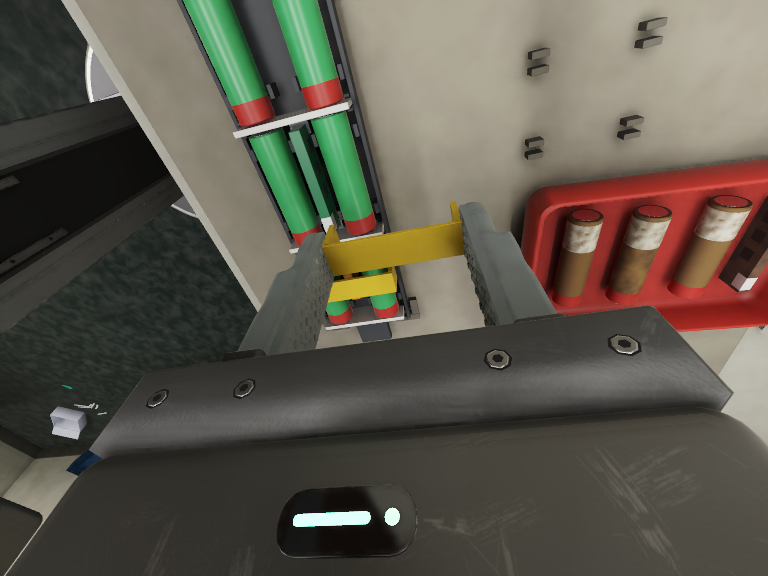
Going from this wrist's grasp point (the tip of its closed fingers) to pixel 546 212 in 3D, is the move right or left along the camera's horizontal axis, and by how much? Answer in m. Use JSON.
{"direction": "right", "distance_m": 0.083}

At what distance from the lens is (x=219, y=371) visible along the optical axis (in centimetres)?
7.3

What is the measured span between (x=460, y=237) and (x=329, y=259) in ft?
0.189

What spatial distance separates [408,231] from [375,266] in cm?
2.3

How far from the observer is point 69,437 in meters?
2.096

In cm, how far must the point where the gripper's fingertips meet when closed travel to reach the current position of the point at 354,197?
4.6

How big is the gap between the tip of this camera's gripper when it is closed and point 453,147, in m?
0.073

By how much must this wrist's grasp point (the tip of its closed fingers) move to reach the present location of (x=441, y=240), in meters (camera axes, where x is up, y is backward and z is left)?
(-0.003, 0.014, -0.020)

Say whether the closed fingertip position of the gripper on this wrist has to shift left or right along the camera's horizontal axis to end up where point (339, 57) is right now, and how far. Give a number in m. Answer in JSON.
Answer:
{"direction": "left", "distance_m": 0.026}

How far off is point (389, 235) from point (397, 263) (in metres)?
0.014

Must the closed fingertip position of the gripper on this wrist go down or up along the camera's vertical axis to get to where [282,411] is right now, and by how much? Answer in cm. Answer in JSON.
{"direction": "down", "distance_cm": 4.6}

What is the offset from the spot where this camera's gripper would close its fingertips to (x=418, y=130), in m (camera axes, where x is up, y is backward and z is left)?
(0.063, -0.028, -0.014)

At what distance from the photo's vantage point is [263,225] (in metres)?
0.218

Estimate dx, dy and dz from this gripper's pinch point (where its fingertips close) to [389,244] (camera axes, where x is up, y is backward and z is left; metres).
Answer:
(-0.005, 0.012, 0.002)

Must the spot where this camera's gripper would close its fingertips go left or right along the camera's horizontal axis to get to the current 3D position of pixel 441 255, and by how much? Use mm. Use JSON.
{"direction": "right", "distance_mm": 21}

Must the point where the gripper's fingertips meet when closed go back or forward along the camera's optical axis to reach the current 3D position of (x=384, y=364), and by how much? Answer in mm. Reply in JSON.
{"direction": "back", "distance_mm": 87}

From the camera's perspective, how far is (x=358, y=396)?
0.194 feet

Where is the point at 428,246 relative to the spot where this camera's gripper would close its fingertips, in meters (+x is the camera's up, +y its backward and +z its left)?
(-0.006, 0.012, -0.015)

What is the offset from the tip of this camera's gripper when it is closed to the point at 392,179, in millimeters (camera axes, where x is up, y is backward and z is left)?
(42, -45, -1)

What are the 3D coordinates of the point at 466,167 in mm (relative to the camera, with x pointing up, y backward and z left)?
(70, -190, -48)
